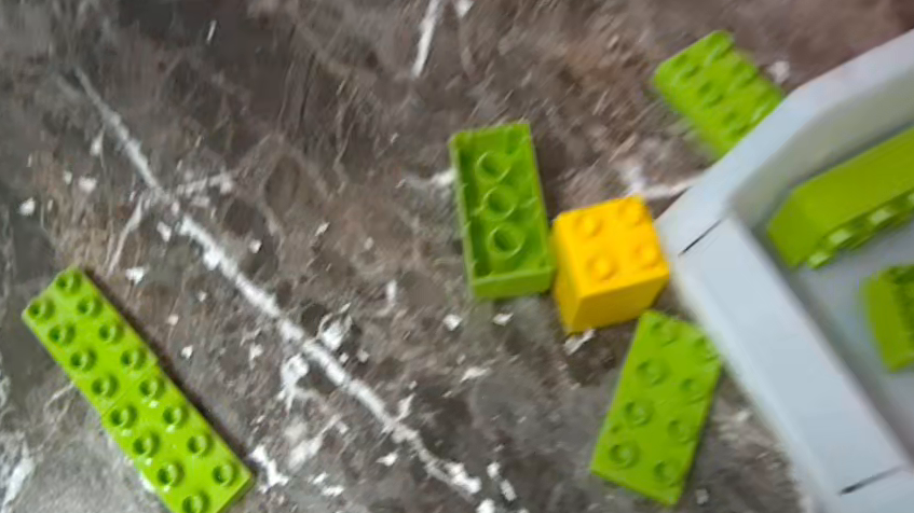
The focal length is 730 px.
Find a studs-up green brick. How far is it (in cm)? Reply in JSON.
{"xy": [189, 468], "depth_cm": 28.9}
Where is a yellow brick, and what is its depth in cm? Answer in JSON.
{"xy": [606, 247], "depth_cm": 26.0}
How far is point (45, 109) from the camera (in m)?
0.367
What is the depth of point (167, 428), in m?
0.294
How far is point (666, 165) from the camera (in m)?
0.308
